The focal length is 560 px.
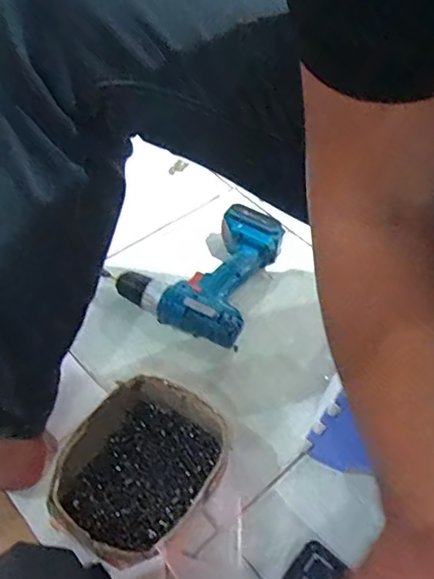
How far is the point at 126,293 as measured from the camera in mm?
745

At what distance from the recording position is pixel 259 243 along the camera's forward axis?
0.804m

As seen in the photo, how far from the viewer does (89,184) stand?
484 mm

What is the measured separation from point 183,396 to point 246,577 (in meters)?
0.192

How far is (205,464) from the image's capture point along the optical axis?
62.9 cm

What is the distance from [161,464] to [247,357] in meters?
0.186

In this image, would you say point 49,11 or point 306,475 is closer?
point 49,11

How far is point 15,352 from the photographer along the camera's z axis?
53.4 centimetres

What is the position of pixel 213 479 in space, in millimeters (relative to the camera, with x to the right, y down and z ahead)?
(-4, 196, 578)

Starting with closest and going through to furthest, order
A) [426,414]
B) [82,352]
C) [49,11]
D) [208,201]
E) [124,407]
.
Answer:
[426,414]
[49,11]
[124,407]
[82,352]
[208,201]

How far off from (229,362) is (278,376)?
0.066 m

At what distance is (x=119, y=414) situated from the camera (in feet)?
2.128

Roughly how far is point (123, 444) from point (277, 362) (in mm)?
231

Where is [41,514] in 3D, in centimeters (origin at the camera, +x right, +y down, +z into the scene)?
(-18.8, 24.0, 59.5)

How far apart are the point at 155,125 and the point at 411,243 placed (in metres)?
0.214

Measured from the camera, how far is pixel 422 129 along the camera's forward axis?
280 millimetres

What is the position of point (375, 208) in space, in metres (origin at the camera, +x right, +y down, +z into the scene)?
(0.088, -0.045, 0.310)

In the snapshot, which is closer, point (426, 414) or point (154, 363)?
point (426, 414)

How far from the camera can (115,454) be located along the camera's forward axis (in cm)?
62.9

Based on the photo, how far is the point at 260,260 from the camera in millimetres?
807

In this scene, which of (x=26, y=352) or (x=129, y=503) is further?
(x=129, y=503)

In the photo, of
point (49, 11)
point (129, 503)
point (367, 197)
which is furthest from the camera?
point (129, 503)

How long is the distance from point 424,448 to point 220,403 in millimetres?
348
